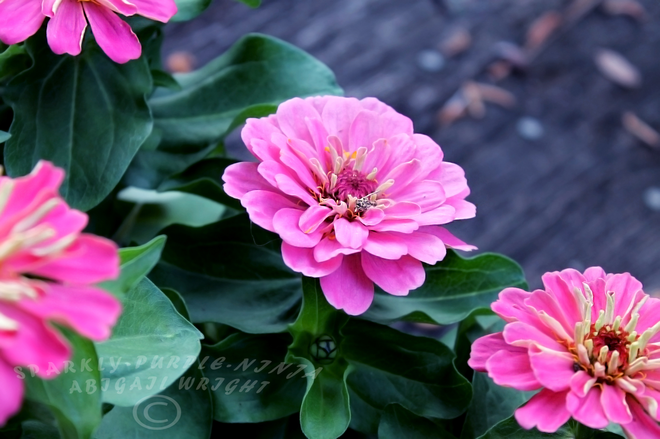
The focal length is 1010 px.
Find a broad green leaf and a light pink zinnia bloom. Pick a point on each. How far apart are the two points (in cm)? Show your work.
Broad green leaf: pixel (237, 89), depth ≈ 37.0 cm
Light pink zinnia bloom: pixel (351, 195), depth ≈ 29.7 cm
Difference in the image plane ≈ 5.7 cm
Depth difference = 37.0 - 29.7 = 7.3 cm
Straight-line distance = √(difference in the image plane² + depth difference²) = √(5.7² + 7.3²) = 9.3 cm
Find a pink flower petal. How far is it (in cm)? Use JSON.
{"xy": [78, 308], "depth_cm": 21.6}
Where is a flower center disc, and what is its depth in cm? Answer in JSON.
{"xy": [352, 185], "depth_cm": 30.0}
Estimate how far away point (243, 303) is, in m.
0.333
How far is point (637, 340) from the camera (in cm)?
26.9
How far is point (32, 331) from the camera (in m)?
0.214
